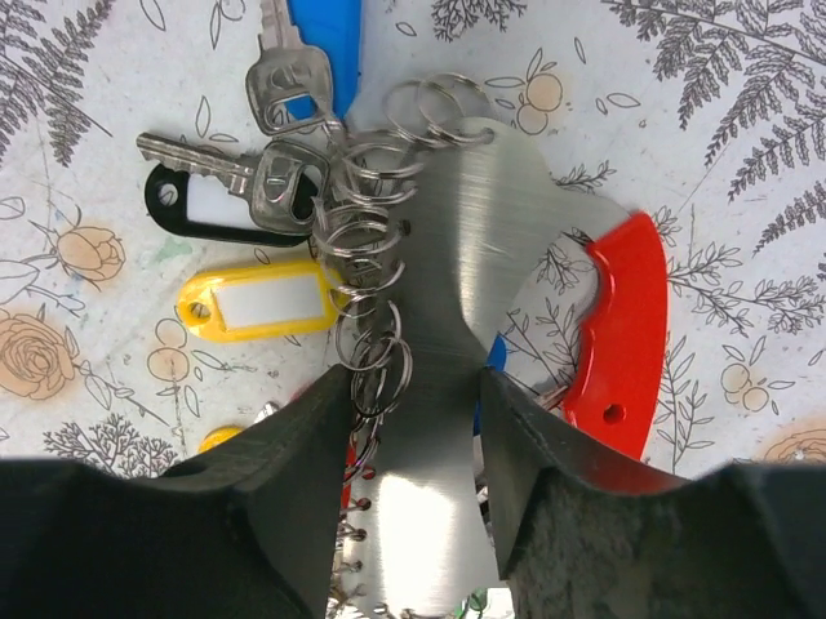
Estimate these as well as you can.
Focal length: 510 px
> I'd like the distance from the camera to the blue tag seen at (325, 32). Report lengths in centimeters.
13.2 cm.
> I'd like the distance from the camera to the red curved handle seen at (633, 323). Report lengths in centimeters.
14.8 cm.
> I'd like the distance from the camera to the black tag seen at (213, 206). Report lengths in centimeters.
14.2 cm.
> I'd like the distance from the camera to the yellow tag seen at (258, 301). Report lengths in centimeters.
14.7 cm.
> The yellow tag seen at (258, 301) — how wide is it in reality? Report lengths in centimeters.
2.1 cm.
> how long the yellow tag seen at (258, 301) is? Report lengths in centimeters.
4.5 cm.
